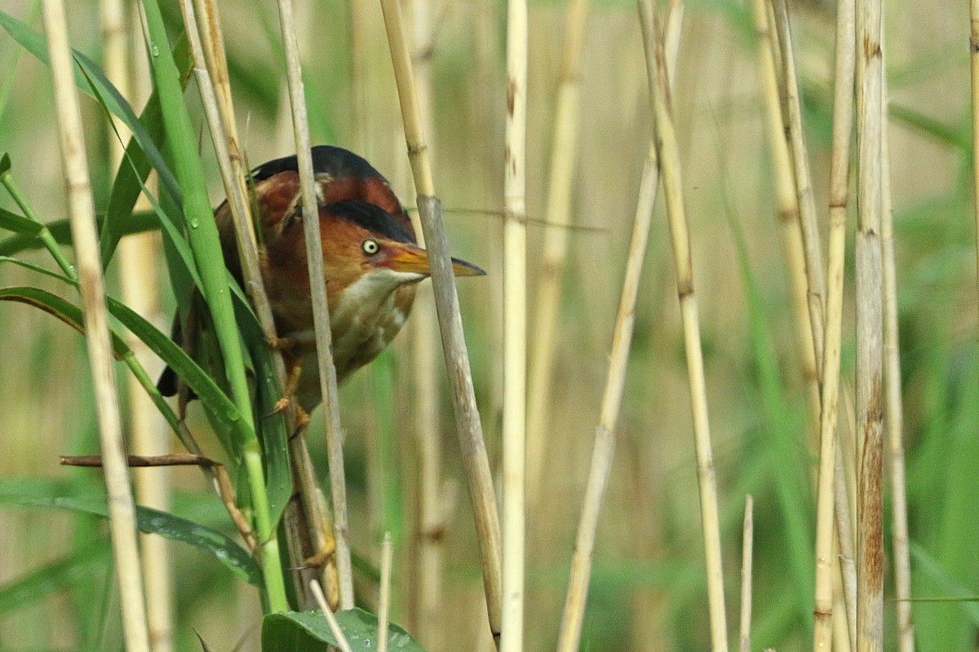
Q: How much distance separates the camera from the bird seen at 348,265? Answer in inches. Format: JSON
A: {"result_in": 28.0}
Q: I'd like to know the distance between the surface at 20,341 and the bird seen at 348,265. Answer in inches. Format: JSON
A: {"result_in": 10.1}
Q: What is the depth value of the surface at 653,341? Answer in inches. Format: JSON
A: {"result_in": 36.3}
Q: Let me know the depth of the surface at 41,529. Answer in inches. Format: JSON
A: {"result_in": 34.5}
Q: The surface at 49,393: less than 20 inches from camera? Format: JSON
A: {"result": false}
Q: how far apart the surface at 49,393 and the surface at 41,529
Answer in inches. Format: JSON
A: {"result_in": 2.8}
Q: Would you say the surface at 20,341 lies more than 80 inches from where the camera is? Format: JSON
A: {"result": false}
